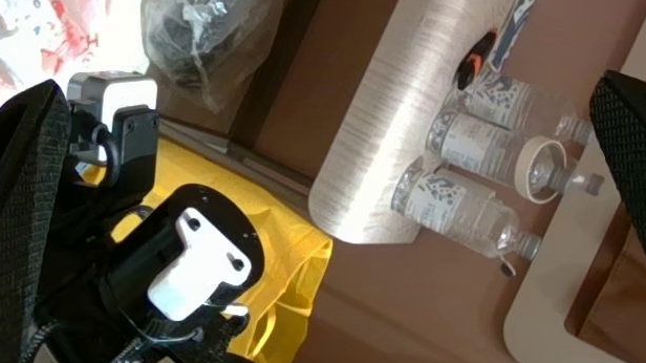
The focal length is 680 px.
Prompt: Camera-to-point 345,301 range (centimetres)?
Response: 113.6 centimeters

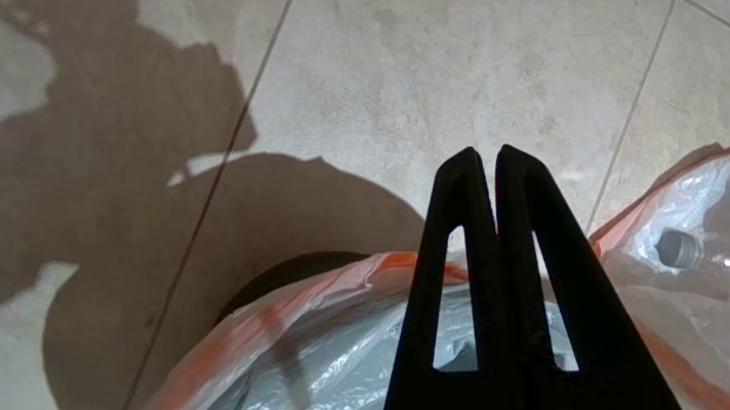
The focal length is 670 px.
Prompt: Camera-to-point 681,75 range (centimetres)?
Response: 55.9 centimeters

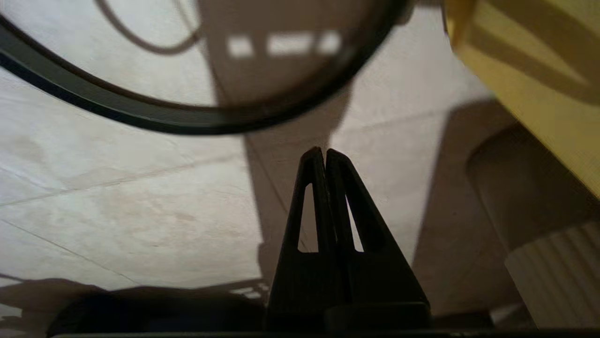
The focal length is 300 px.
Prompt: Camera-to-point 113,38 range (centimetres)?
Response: 17.8 centimeters

